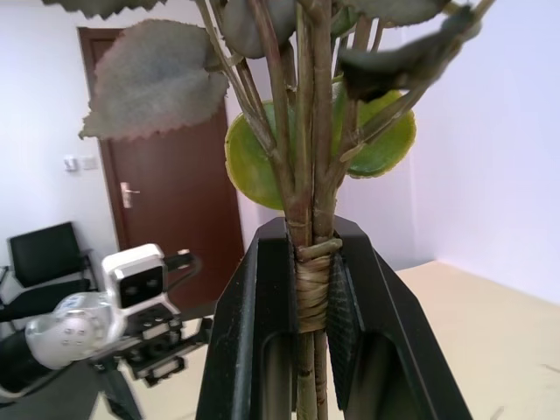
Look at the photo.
If you stretched a string from the spot at pixel x=241, y=181 straight to the spot at pixel x=138, y=250, how long would it be? around 229 millimetres
Which sits in front relative to the camera, the spot at pixel x=215, y=319 or the spot at pixel x=241, y=181? the spot at pixel x=215, y=319
What's the distance to the spot at pixel x=139, y=46 from the camera position? around 86 millimetres
closer to camera: the spot at pixel x=410, y=315 or the spot at pixel x=138, y=250? the spot at pixel x=410, y=315
Kindly provide the distance between the spot at pixel x=305, y=136 and the spot at pixel x=215, y=319. around 39 millimetres
